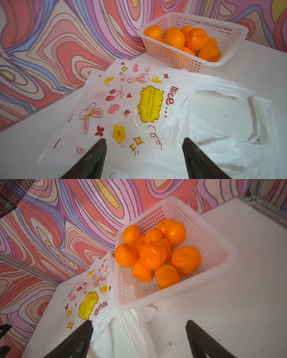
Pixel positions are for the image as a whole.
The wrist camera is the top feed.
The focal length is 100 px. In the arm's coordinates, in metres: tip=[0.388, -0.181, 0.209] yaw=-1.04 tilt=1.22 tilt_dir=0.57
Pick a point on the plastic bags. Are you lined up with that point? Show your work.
Plastic bags: pixel (124, 101)
Spot straight below the gripper: (151, 169)
Gap right in the picture ≈ -0.069 m
Gap up in the picture ≈ 0.144 m
Picture right, in the arm's axes = (cos(yaw), sin(yaw)) = (cos(-1.04), sin(-1.04)) = (0.506, -0.862)
Picture up, in the arm's axes = (-sin(yaw), cos(yaw)) = (0.862, 0.506)
Move = gap right · picture right + gap up · picture up = -0.069 · (0.506, -0.862) + 0.144 · (0.862, 0.506) = (0.089, 0.132) m
New position = tip + move = (0.388, -0.181) + (0.089, 0.132) = (0.477, -0.049) m
Distance to move = √(0.089² + 0.132²) = 0.159 m
Lined up (within 0.02 m)? 0.159 ≥ 0.02, so no
